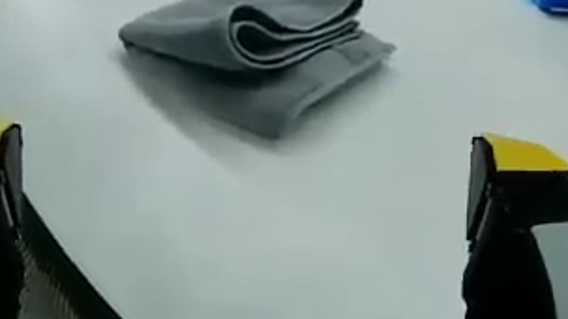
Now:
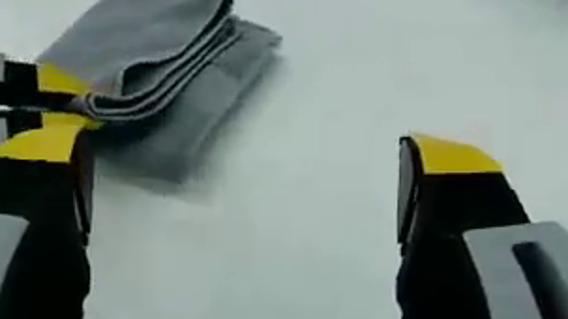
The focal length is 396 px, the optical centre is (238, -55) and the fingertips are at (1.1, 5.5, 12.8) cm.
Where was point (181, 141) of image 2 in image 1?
[289, 100]
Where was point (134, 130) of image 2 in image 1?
[250, 78]
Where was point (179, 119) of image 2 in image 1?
[293, 82]
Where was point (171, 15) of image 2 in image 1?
[303, 2]
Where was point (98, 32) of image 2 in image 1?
[229, 2]
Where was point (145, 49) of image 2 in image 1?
[277, 20]
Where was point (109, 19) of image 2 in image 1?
out of view
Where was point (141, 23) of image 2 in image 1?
[274, 2]
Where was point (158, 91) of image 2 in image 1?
[281, 46]
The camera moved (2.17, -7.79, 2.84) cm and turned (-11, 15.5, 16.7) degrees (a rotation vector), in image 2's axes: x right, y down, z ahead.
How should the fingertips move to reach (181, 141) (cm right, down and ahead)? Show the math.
Match in image 1: (289, 100)
Lens distortion: too large to triangulate
Estimated depth ~ 24.3 cm
Right of the camera ~ -3.9 cm
Down from the camera ~ 13.3 cm
From the fingertips = (right, down, depth) - fingertips = (-3.9, 13.3, 24.3) - (1.1, 5.5, 12.8) = (-5.0, 7.8, 11.5) cm
Between the fingers? no
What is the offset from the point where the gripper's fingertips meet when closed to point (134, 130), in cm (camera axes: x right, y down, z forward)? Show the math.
Match in image 1: (250, 78)
Lens distortion: too large to triangulate
Estimated depth ~ 25.3 cm
Right of the camera ~ -7.4 cm
Down from the camera ~ 13.1 cm
From the fingertips = (right, down, depth) - fingertips = (-7.4, 13.1, 25.3) - (1.1, 5.5, 12.8) = (-8.5, 7.6, 12.5) cm
Between the fingers? no
